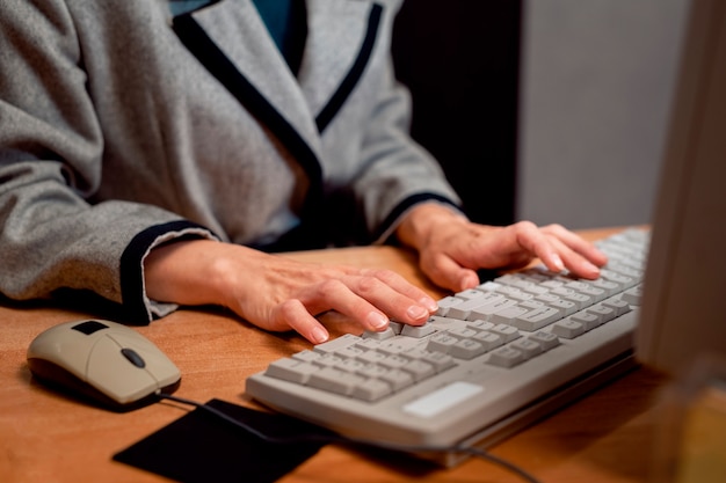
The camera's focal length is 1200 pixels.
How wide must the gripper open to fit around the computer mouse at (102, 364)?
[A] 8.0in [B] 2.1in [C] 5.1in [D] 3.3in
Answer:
B
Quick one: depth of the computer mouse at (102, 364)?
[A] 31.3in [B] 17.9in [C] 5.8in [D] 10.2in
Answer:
A
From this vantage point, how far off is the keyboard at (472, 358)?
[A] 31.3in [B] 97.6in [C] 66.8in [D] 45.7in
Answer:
A
